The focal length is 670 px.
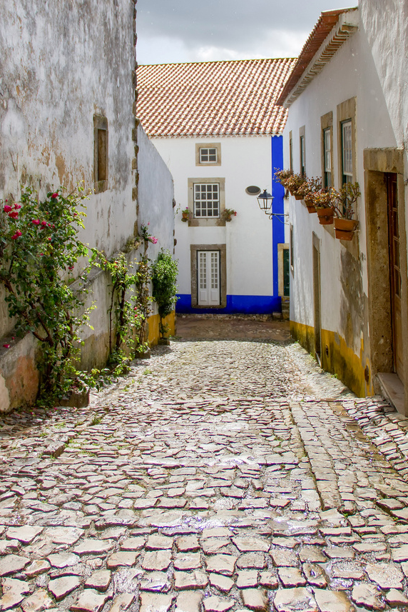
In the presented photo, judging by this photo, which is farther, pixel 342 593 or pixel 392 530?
pixel 392 530

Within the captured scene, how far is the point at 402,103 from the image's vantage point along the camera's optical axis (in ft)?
19.1

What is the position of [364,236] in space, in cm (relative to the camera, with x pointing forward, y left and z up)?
(744, -180, 78)

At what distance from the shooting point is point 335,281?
9.92 m

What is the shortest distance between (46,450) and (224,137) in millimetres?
19178

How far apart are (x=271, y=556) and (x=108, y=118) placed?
8.29 m

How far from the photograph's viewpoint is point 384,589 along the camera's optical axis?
118 inches

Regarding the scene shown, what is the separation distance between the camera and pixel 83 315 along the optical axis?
7.69 meters

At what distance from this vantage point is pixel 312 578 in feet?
10.2

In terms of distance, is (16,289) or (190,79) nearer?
(16,289)

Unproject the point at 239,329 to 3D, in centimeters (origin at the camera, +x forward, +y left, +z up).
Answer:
(2014, -107, -71)

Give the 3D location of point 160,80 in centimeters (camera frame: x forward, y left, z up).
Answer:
(2636, 173, 891)

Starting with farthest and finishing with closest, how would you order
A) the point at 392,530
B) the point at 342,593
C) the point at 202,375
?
the point at 202,375
the point at 392,530
the point at 342,593

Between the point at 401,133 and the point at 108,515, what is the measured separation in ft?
13.4

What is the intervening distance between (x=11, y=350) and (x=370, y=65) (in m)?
4.71

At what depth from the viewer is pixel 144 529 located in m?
3.70

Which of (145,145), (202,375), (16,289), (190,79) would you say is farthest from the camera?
(190,79)

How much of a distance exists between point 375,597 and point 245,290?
2112cm

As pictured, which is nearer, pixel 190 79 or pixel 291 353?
pixel 291 353

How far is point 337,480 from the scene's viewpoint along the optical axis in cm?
452

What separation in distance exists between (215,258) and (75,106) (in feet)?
51.8

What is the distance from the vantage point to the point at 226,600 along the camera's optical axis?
295 cm

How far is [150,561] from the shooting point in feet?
10.9
